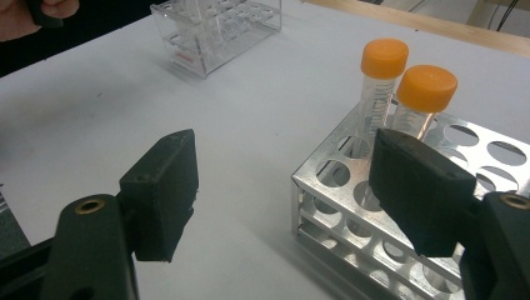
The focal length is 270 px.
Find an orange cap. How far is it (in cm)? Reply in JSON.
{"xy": [385, 53], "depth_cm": 12.9}
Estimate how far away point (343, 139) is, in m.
0.17
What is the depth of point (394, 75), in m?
0.13
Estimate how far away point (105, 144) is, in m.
0.28
